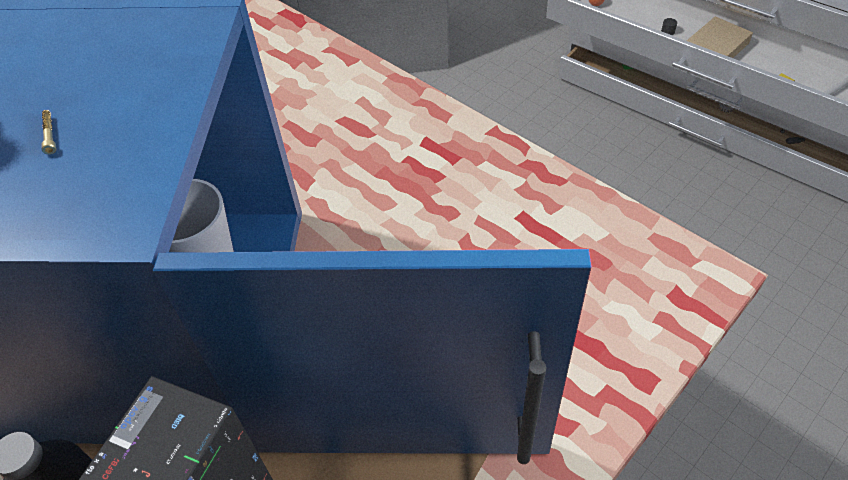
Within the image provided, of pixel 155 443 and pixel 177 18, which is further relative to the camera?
pixel 177 18

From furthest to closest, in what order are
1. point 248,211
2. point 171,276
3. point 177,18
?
1. point 248,211
2. point 177,18
3. point 171,276

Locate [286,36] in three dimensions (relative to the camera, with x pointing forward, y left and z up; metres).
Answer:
(1.074, 0.201, 0.298)

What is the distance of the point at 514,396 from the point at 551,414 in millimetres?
45

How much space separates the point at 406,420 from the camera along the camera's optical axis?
613mm

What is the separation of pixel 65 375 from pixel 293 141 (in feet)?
1.443

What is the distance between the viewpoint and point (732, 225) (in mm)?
1626

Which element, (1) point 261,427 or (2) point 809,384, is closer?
(1) point 261,427

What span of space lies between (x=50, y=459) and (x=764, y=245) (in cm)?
146.7

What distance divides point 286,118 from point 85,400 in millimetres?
466

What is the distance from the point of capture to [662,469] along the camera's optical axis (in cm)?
129.6

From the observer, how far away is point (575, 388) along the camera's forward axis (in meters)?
0.705

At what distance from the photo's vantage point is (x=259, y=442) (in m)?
0.657

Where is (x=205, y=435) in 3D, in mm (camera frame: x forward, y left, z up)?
(466, 139, -124)

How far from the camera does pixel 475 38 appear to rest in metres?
2.085

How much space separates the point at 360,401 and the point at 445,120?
0.465 meters

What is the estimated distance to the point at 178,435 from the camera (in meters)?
0.467

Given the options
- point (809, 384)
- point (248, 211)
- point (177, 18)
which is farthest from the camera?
point (809, 384)

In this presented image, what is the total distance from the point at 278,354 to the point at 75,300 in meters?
0.141

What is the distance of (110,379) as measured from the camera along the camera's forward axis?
0.584m

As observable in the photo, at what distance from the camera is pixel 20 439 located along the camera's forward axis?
0.519 metres

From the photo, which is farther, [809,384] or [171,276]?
[809,384]

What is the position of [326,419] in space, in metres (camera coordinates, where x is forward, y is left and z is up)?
(0.615, 0.082, -0.151)
